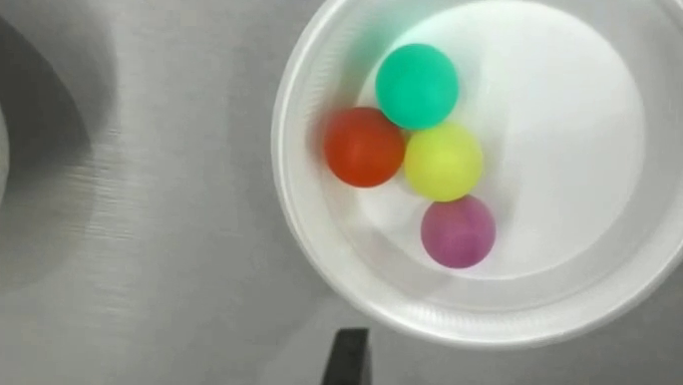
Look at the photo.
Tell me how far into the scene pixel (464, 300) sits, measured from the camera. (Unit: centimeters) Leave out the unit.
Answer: 40.3
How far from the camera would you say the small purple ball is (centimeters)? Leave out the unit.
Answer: 35.9
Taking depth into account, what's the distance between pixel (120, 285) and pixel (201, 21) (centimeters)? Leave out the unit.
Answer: 16.3
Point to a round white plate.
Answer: (579, 122)
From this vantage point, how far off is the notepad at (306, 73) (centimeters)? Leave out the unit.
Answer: no notepad in view
